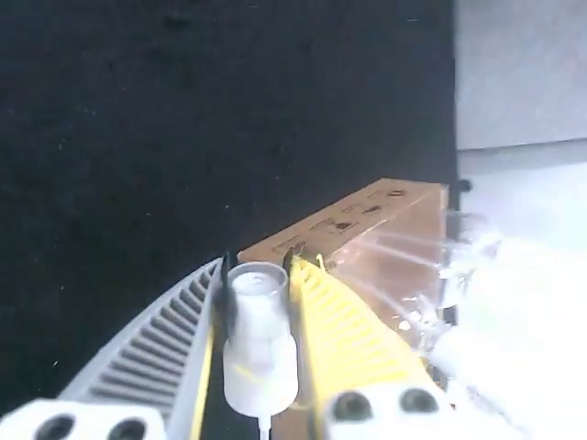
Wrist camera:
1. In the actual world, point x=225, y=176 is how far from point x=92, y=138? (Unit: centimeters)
about 7.0 centimeters
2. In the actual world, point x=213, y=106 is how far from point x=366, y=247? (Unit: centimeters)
about 11.4 centimeters
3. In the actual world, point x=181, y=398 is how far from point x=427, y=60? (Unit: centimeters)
about 34.3 centimeters
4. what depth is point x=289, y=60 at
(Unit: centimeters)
about 24.2 centimeters
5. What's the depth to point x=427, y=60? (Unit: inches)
about 13.7 inches
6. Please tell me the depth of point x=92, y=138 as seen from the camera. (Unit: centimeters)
about 17.5 centimeters
